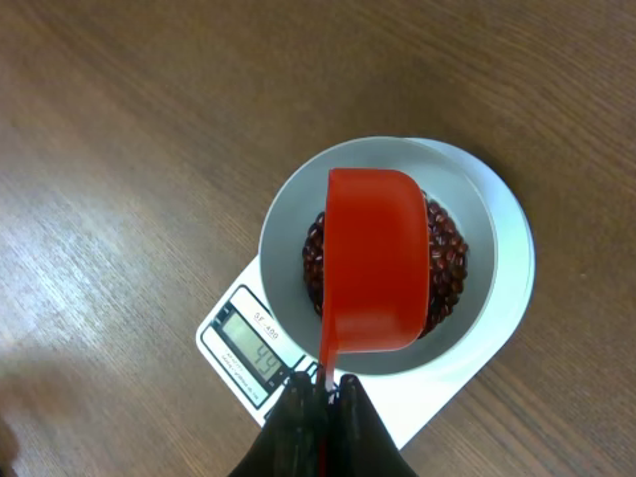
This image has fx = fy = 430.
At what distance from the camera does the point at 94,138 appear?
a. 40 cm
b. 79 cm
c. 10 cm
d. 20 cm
a
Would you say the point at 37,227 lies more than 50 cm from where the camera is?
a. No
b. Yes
a
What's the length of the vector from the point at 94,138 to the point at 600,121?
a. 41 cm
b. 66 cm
a
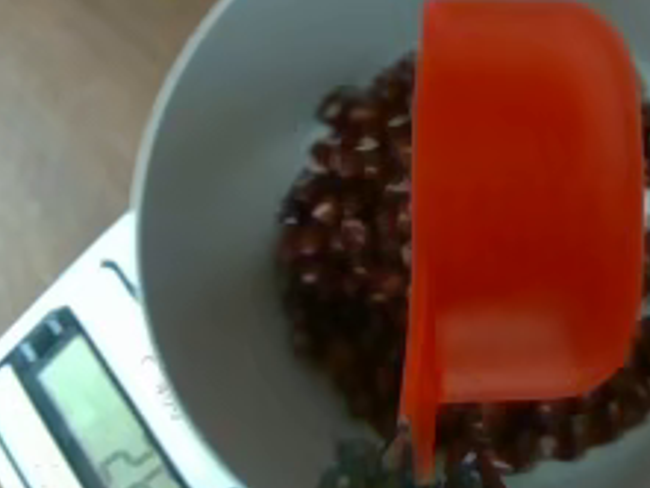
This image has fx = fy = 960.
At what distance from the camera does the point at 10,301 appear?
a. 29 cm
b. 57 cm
a
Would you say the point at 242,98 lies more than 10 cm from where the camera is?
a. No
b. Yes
b
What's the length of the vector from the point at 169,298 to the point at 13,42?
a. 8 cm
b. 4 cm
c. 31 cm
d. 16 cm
d
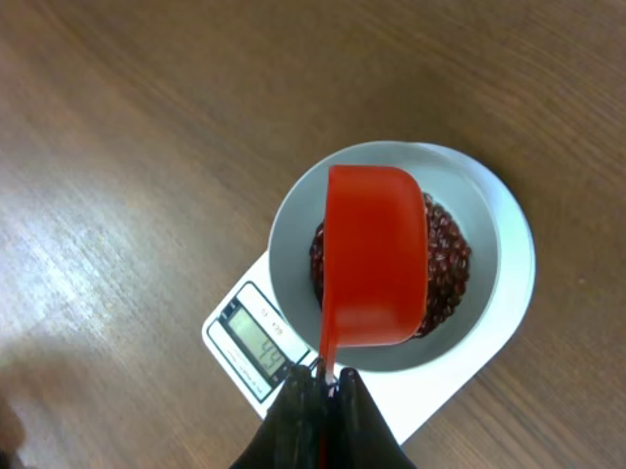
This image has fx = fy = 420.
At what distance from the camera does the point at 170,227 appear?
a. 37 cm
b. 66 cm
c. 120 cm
a
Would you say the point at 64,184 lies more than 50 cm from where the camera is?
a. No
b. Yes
a
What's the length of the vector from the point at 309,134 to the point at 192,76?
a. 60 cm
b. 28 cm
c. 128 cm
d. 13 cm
d
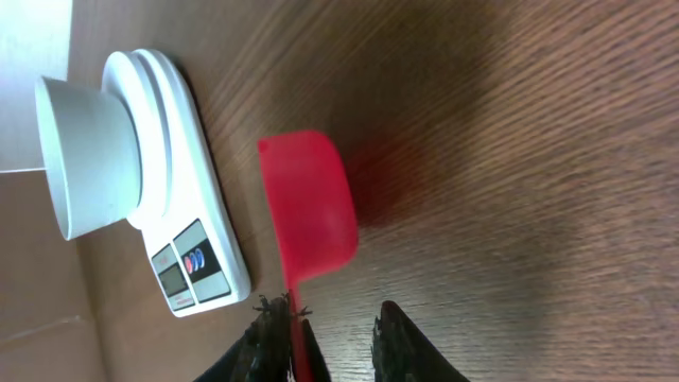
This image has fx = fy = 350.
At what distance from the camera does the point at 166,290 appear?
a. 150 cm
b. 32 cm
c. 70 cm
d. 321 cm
b
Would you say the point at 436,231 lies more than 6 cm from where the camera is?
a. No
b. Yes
b
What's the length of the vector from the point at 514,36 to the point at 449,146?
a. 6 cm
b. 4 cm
b
